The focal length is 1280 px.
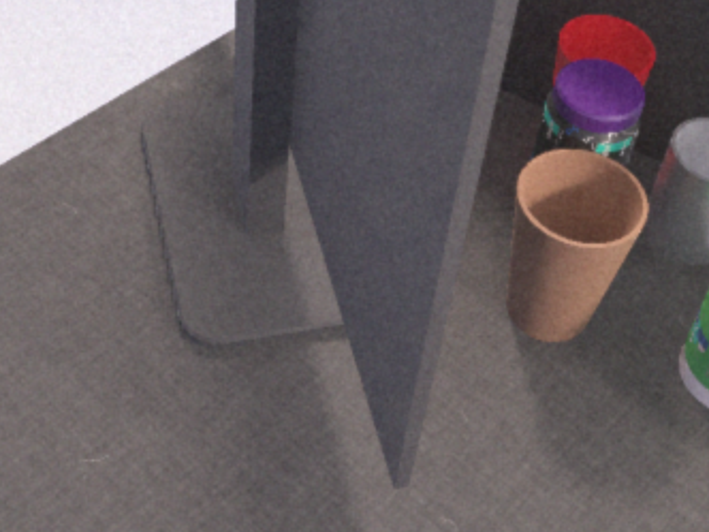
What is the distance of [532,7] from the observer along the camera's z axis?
927 millimetres

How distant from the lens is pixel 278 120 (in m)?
0.789

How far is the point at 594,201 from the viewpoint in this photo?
82.1 centimetres

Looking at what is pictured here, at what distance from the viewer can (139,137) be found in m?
0.930

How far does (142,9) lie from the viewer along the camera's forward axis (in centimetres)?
244.0
